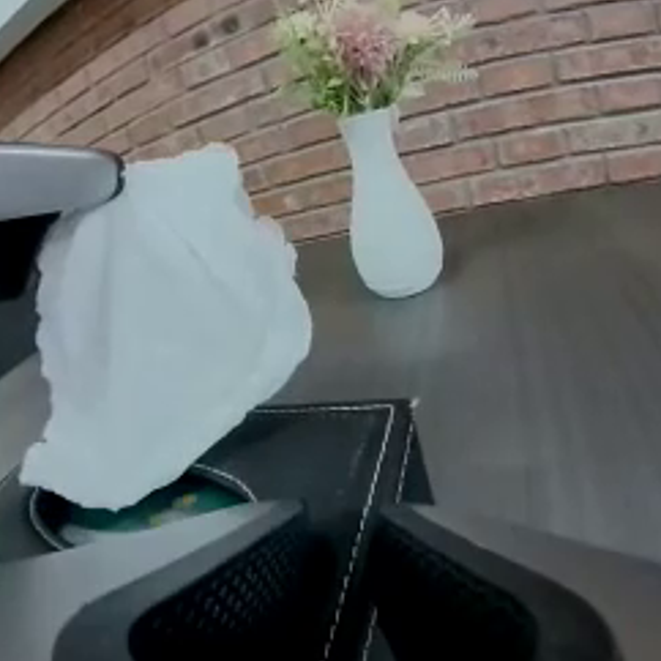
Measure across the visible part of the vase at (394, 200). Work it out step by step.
True size: about 8.1 cm
Endpoints: (350, 216), (420, 192)
Apparent size = sqrt((420 - 350)^2 + (216 - 192)^2) = 74 px
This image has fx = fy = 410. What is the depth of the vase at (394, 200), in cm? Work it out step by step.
Depth = focal length * true size / apparent size = 410 * 8.1 / 74 = 44.9 cm
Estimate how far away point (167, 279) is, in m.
0.15
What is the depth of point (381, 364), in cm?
36.1
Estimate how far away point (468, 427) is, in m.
0.26
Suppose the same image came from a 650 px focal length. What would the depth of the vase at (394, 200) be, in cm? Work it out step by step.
Depth = focal length * true size / apparent size = 650 * 8.1 / 74 = 71.1 cm
